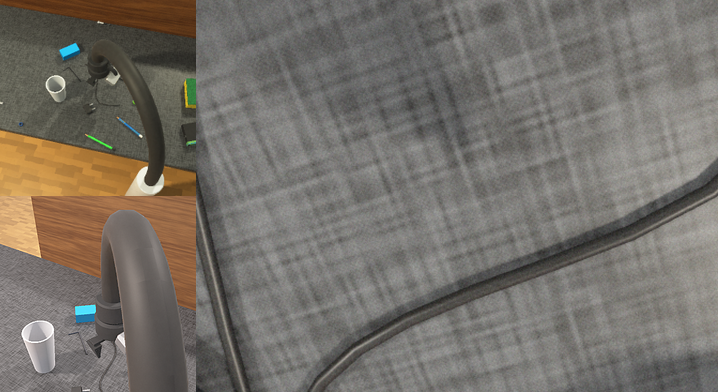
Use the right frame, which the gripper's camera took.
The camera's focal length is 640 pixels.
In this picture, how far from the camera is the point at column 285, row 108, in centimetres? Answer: Looks like 12.8 centimetres.
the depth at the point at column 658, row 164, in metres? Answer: Close to 0.130 metres.
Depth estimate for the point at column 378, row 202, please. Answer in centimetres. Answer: I'd estimate 13.4 centimetres.
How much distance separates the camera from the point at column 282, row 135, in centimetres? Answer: About 13.0 centimetres.
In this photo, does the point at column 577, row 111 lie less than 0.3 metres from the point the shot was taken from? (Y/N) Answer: Y
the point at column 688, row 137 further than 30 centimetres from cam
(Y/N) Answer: N
